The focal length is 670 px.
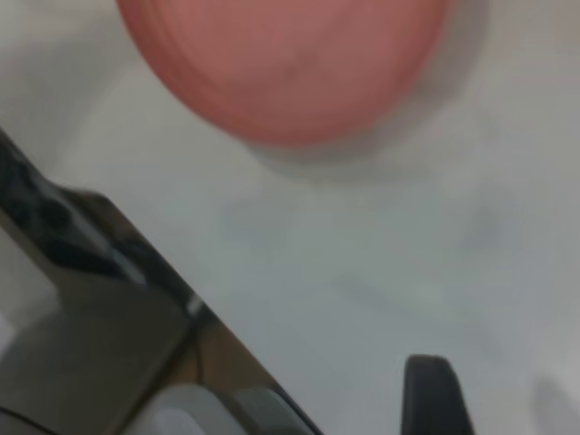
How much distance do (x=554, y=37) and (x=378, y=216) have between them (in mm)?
139

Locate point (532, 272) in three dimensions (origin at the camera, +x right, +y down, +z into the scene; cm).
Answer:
(12.8, 2.9, 35.3)

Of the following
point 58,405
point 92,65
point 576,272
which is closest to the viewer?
point 576,272

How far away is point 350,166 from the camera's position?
41.1 centimetres

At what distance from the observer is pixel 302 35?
1.369ft

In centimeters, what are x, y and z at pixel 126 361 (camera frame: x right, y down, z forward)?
(-31.0, 27.4, 126.9)

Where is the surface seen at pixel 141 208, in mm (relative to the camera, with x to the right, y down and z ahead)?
(-103, -6, 466)

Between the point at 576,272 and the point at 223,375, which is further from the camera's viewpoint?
the point at 223,375

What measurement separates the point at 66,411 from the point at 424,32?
1001mm

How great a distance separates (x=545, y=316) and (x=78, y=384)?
0.995 metres

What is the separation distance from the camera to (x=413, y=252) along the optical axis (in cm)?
38.2

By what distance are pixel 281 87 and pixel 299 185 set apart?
6.2cm

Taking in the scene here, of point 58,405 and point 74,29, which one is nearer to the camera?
point 74,29

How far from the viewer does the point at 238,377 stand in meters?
1.322

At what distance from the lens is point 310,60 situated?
0.412m

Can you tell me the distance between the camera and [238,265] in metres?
0.426

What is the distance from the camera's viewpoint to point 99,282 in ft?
3.881

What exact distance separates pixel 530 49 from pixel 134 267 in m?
1.029

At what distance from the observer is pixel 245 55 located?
427 mm

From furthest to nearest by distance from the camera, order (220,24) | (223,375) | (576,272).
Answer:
(223,375) > (220,24) > (576,272)

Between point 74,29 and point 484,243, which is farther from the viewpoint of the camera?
point 74,29

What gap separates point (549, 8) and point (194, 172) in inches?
9.51

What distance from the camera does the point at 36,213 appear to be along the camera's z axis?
1.413 m
